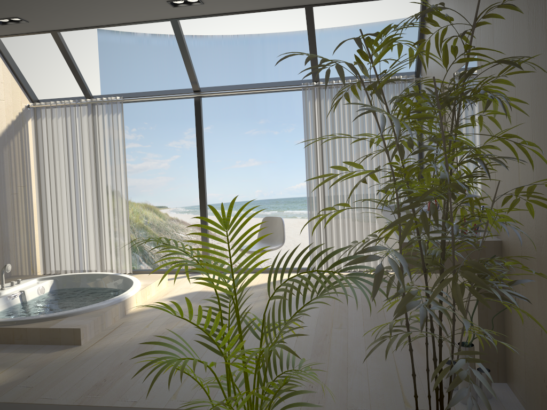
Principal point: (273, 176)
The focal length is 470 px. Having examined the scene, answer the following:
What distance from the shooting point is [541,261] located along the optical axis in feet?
6.57

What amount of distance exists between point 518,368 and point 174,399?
1776 millimetres

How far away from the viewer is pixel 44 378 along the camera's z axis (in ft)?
9.46

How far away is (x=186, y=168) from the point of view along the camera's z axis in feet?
50.5

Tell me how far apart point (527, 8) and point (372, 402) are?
2.01 meters

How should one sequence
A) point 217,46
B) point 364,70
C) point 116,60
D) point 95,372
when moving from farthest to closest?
1. point 217,46
2. point 116,60
3. point 95,372
4. point 364,70

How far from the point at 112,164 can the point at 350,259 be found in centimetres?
452

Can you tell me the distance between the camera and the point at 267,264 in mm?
15806

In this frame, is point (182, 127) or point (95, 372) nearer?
point (95, 372)

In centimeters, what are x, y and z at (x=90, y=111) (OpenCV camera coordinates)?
(-216, -77, 559)

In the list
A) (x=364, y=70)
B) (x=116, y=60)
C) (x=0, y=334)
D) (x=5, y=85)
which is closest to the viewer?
(x=364, y=70)

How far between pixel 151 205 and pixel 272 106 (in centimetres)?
504

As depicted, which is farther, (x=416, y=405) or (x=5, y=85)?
(x=5, y=85)

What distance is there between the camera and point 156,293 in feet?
15.5

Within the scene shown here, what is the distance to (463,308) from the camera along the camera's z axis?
117cm

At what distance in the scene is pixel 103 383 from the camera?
9.10 feet

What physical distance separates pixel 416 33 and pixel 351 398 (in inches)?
544

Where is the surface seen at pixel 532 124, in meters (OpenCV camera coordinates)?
(1.12, -0.23, 2.04)

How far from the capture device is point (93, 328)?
357 cm

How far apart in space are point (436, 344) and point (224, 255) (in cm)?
221

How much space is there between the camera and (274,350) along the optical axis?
1277mm

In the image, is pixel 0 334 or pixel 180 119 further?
pixel 180 119

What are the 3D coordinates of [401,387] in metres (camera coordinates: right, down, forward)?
(0.69, 1.14, 2.55)
